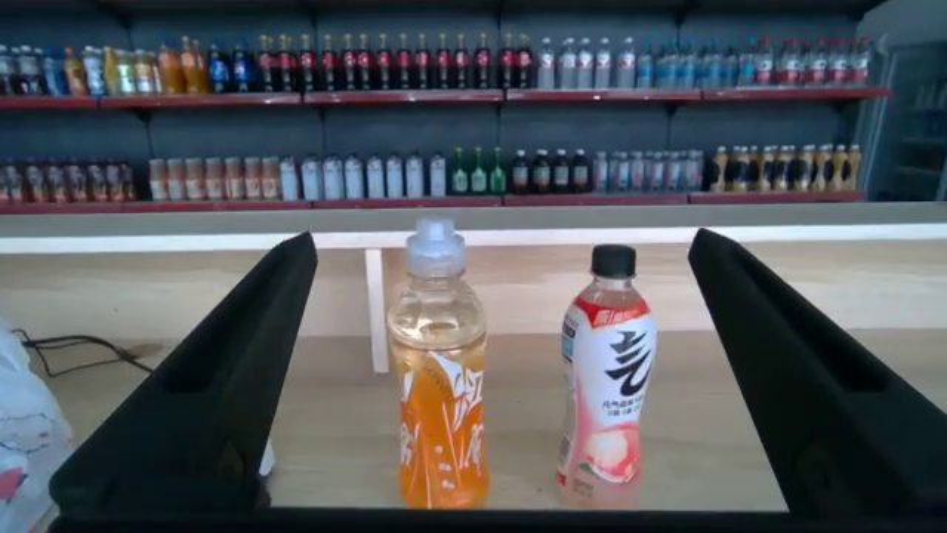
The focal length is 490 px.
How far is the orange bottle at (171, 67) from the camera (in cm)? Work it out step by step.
True size ≈ 15.6 cm
Opposite edges: (171, 49), (171, 94)
Size in the image = 94 − 49 = 45 px
Distance from the camera = focal length × true size ÷ size in the image = 490 × 15.6 ÷ 45 = 169.9 cm
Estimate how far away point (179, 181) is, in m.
1.896
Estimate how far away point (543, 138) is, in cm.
208.6
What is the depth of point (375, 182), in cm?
198.3
